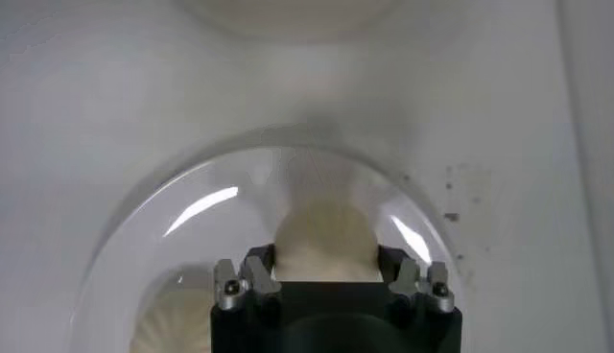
### Work out how far pixel (210,140) is from the camera's viewpoint. Report lengths in inches. A rough figure will do.
11

### From where this photo was taken, how far away is pixel (513,281) (inches)? A rough figure will do.
12

### What distance is pixel (232,85) from the camera at (inches)? A rough figure will do.
11

### Hey, which is nearer the camera, pixel (68,285) or pixel (523,325)?
pixel (68,285)

### What's the depth to pixel (353,135) (inches)? A rough figure will do.
12

### From this vantage point, how far off is pixel (580,103) (inches)? A rough figure will do.
13

### Measure how far pixel (68,285) and pixel (353,135) are from each other. Report lengths in inches. A rough figure will do.
11

